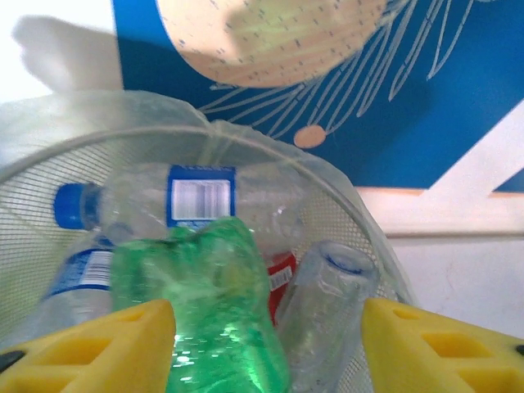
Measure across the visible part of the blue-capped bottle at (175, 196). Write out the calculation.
Real size ≈ 14.8 cm
Edges: (76, 183), (298, 213)
Size in the image = √((298 - 76)² + (213 - 183)²) = 224 px
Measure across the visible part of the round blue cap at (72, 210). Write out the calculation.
Real size ≈ 2.9 cm
Edges: (69, 183), (74, 229)
Size in the image = √((74 - 69)² + (229 - 183)²) = 46 px
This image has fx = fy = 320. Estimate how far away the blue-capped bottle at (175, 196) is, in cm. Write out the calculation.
Distance = focal length · real size / size in the image = 320 · 14.8 / 224 = 21.1 cm
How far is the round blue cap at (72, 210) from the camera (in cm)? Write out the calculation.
Distance = focal length · real size / size in the image = 320 · 2.9 / 46 = 20.2 cm
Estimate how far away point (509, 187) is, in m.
0.513
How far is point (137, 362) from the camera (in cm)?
7.1
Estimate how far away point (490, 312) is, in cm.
53.4
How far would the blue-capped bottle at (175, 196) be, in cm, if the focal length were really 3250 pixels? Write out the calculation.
Distance = focal length · real size / size in the image = 3250 · 14.8 / 224 = 214.7 cm
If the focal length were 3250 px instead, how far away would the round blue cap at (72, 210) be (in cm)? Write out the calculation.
Distance = focal length · real size / size in the image = 3250 · 2.9 / 46 = 204.9 cm
